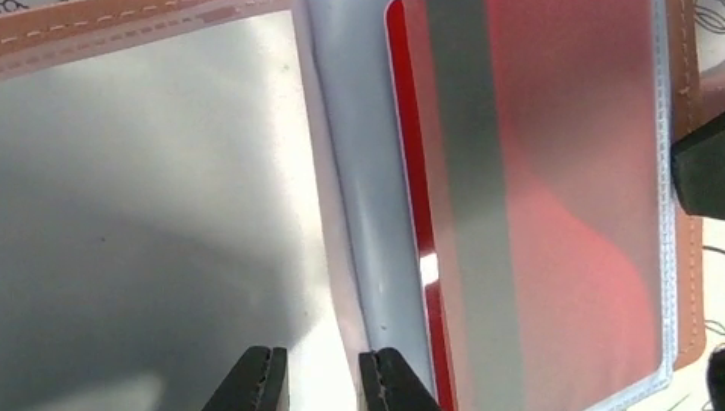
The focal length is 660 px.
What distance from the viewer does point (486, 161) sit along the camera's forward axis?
0.112 m

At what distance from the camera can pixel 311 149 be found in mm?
105

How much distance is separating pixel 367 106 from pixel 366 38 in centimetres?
1.0

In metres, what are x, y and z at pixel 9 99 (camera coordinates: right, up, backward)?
(-0.048, 0.014, -0.085)

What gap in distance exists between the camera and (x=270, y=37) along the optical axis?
0.319ft

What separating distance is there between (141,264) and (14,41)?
0.122 ft

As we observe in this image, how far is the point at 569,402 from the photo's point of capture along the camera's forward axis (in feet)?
0.445

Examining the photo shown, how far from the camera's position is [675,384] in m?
0.167

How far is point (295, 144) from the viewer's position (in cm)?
10.3

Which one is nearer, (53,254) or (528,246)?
(53,254)

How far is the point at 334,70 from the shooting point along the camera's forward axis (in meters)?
0.098

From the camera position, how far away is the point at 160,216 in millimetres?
98

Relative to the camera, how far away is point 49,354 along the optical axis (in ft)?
0.318

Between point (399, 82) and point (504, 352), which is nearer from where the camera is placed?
point (399, 82)

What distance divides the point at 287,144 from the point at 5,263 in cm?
4.4

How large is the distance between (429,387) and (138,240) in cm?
5.6

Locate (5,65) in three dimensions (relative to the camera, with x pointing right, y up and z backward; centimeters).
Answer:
(-4.9, 1.9, -8.4)

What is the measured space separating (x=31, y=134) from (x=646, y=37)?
0.107 m

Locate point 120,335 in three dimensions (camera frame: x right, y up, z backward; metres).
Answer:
(-0.038, -0.020, -0.101)

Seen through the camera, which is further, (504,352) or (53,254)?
(504,352)

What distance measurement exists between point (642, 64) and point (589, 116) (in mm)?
15
